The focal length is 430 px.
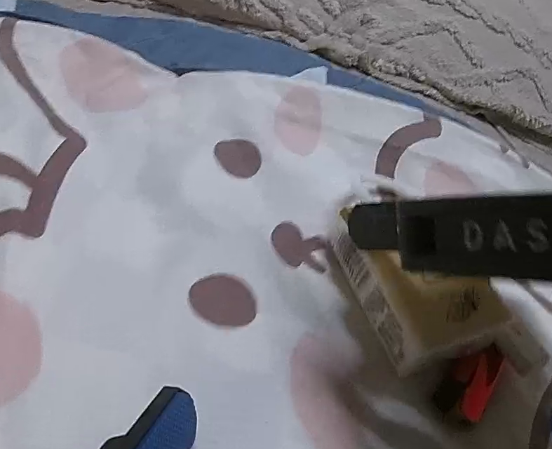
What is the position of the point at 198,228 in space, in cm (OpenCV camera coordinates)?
(-3.2, 0.1, 17.8)

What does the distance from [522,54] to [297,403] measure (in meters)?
0.541

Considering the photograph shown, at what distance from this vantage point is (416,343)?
0.467ft

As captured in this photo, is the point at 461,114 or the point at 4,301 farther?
the point at 461,114

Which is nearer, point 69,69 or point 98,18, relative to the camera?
point 69,69

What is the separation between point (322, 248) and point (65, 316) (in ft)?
0.376

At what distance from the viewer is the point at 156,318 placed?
0.469 ft

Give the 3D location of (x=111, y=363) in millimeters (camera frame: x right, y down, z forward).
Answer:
(-55, 42, 127)

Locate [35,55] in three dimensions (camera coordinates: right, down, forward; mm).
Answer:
(-143, -98, 208)

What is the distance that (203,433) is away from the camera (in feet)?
0.388

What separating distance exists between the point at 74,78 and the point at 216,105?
3.35 inches

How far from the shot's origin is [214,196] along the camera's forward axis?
0.192 m

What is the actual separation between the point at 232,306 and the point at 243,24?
1.104 ft

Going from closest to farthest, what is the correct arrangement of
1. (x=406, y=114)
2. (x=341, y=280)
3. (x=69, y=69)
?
(x=341, y=280) → (x=69, y=69) → (x=406, y=114)

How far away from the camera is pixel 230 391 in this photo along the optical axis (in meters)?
0.130

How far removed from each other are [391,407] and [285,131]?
0.492 ft

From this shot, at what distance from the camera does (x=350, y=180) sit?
0.226 m

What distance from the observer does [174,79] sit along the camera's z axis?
0.243 m

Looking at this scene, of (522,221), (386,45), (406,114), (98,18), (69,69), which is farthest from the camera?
(386,45)

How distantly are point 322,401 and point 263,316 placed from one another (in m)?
0.038

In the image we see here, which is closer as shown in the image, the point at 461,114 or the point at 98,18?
the point at 98,18

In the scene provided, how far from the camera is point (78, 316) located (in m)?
0.135

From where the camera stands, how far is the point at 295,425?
127 millimetres
